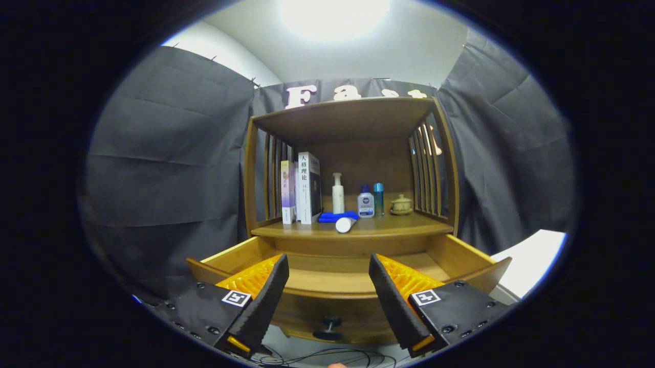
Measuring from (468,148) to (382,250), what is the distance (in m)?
1.135

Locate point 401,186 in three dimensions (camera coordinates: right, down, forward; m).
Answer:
(0.299, -0.022, 0.675)

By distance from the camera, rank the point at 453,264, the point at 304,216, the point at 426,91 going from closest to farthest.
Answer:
the point at 453,264
the point at 304,216
the point at 426,91

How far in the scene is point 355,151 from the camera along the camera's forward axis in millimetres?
725

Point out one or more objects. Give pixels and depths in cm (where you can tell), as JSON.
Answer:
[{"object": "countertop", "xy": [409, 227], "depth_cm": 40.2}, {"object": "drawer", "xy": [353, 278], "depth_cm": 33.7}, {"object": "knob", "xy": [330, 324]}, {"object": "white tube", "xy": [344, 224], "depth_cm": 39.3}]

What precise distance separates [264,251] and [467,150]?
1.415 m

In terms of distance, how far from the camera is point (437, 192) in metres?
0.419

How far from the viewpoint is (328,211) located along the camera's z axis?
2.369 ft

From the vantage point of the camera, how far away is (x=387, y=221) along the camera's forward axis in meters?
0.507

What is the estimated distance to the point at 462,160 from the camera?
3.061ft

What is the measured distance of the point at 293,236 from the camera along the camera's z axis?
1.312ft

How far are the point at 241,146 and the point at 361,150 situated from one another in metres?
0.836

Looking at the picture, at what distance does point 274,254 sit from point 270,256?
0.069 ft

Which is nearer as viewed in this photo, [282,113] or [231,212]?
[282,113]

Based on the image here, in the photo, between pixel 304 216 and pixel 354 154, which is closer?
pixel 304 216

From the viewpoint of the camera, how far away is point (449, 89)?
1059mm

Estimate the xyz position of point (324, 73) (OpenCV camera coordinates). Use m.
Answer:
(-0.119, -2.144, 2.030)

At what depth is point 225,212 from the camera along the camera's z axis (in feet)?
2.769
